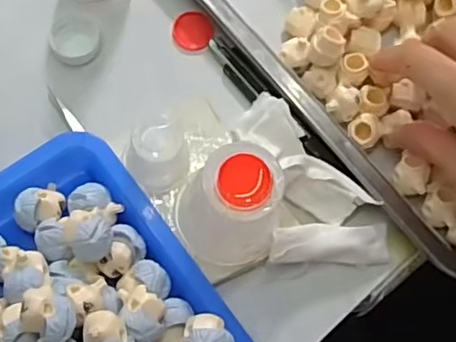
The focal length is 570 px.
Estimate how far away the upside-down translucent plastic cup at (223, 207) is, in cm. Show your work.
Endpoints: (227, 144), (227, 274)
Physical span ≈ 6.7 cm
Span in pixels = 274 − 144 = 130 px
Depth = focal length × physical span / span in pixels = 570 × 6.7 / 130 = 29.4 cm
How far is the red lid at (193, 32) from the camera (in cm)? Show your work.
Endpoints: (171, 32), (214, 32)
Physical span ≈ 2.7 cm
Span in pixels = 214 − 171 = 43 px
Depth = focal length × physical span / span in pixels = 570 × 2.7 / 43 = 35.8 cm
